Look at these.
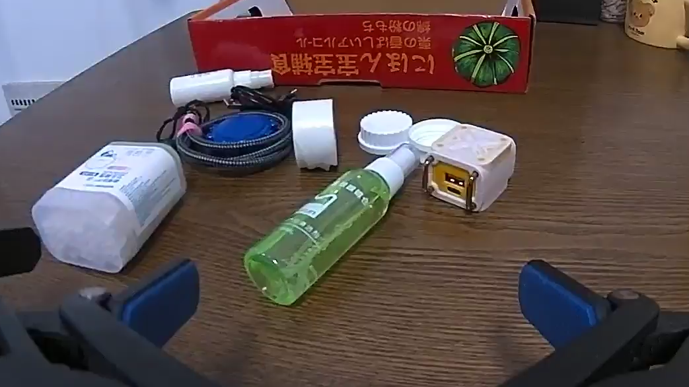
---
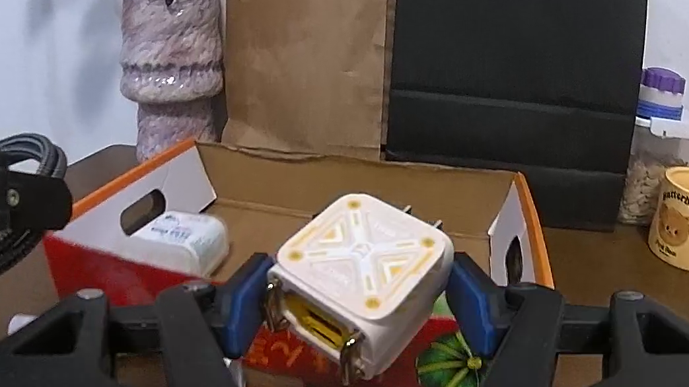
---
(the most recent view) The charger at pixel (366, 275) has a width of 1.7in.
